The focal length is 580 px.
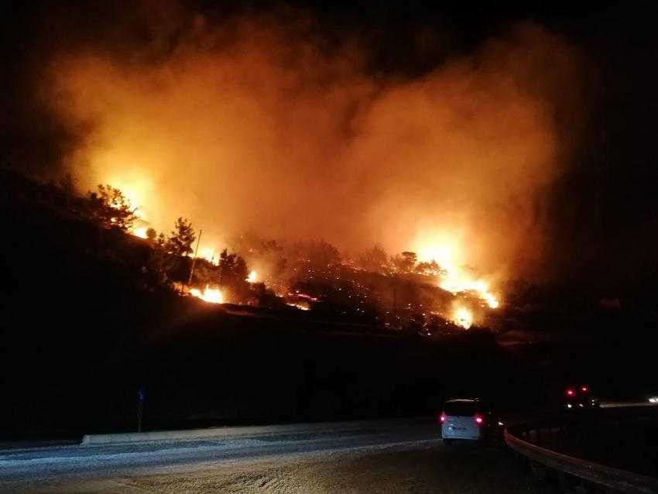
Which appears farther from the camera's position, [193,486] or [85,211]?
[85,211]

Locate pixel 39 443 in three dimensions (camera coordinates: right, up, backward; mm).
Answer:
(-8489, -5762, -16922)

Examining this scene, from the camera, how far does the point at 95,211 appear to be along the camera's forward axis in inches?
2098

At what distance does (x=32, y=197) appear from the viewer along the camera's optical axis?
5450 cm

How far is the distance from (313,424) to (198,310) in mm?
17374

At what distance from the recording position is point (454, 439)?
1909 cm

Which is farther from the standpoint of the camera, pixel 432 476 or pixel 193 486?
pixel 432 476

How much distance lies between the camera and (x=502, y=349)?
62.2m

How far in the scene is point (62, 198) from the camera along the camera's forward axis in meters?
56.4

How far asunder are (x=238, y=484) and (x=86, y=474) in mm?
3023

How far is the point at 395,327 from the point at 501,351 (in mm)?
11776

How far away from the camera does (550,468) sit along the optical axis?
12562 mm

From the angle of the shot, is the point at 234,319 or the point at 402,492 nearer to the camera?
the point at 402,492

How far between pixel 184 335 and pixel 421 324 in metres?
34.2

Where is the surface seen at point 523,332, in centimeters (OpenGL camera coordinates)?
(2658, -1168, -7869)

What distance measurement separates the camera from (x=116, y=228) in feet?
172

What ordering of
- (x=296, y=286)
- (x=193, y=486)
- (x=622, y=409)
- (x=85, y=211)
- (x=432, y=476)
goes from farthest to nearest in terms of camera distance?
(x=296, y=286) > (x=85, y=211) > (x=622, y=409) > (x=432, y=476) > (x=193, y=486)

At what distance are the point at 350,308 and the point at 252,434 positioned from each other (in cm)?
4324

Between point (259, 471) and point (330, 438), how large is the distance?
867 cm

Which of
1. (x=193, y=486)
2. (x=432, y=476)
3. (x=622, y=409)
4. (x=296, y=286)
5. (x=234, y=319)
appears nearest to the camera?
(x=193, y=486)

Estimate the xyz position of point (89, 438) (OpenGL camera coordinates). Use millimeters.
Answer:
(-7262, -5807, -17469)

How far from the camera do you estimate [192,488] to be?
1004cm

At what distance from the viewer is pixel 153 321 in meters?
35.2
